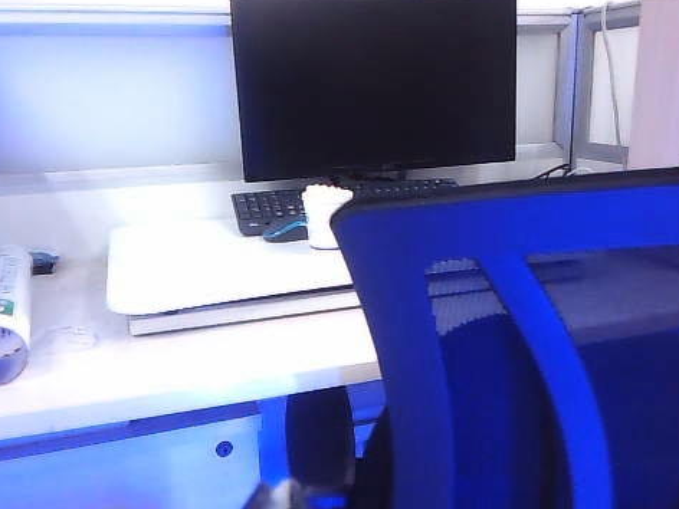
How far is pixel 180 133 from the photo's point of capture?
4.237ft

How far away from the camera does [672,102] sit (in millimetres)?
1036

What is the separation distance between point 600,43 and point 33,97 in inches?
44.85

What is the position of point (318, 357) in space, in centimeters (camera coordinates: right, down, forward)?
(-2.5, 12.2, 77.9)

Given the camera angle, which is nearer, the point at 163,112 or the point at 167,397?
the point at 167,397

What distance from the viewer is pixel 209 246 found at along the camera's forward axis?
1.079 m

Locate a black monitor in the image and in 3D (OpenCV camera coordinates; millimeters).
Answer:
(374, 82), at (62, -304, 1143)

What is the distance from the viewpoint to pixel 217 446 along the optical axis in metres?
0.920

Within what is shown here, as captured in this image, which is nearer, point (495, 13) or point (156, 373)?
point (156, 373)

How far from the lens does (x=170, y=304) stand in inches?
33.19

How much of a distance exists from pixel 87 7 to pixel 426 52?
0.605 meters

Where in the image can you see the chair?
(563, 364)

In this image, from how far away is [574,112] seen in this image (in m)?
1.418

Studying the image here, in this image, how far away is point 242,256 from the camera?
101.3cm

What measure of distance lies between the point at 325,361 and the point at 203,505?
334 millimetres

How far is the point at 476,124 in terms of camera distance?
47.88 inches

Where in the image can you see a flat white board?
[219,268]

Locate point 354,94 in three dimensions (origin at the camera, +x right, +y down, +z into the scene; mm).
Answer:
(27, -282, 1138)

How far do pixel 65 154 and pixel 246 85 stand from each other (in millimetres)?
411

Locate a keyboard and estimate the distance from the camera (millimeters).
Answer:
[268,209], 1210 millimeters

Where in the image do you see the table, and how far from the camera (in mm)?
[161, 364], 767 mm
